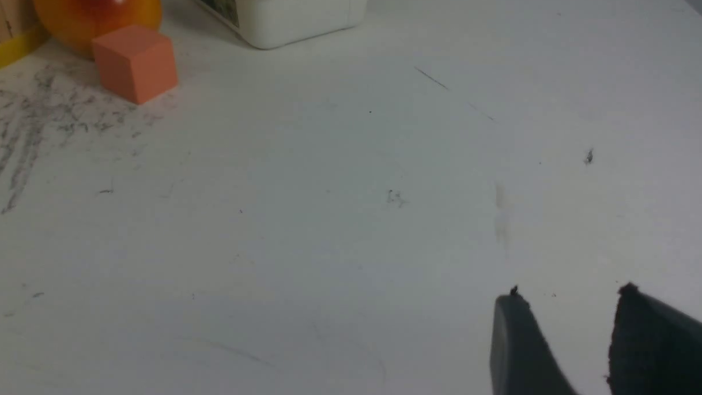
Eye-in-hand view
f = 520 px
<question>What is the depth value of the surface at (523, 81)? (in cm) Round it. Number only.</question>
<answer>40</answer>
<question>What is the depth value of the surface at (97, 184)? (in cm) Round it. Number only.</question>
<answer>30</answer>
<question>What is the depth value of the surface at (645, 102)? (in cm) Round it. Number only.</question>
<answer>39</answer>
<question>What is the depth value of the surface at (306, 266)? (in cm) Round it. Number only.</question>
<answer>26</answer>
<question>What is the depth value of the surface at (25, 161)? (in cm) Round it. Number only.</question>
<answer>31</answer>
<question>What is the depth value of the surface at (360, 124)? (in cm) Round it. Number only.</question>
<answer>35</answer>
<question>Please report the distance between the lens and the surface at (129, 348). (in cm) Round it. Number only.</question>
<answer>22</answer>
